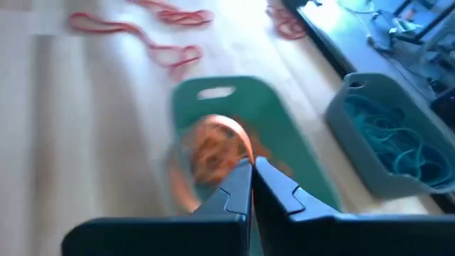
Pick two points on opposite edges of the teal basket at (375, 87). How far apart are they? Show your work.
True span ≈ 14.9 cm
Edge pixels: (352, 73), (426, 193)
Apparent span = √((426 - 352)² + (193 - 73)²) = 141 px
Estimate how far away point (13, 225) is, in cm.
15.3
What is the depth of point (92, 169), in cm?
18.8
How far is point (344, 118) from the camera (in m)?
0.274
